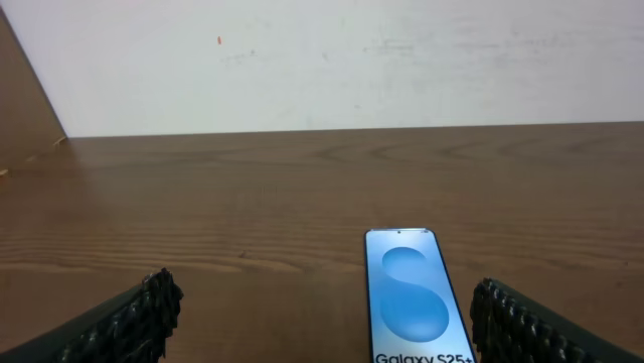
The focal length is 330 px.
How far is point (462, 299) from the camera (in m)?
0.283
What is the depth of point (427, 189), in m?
0.429
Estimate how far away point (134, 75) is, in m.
0.575
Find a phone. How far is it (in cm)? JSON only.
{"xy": [417, 327], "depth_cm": 25.5}
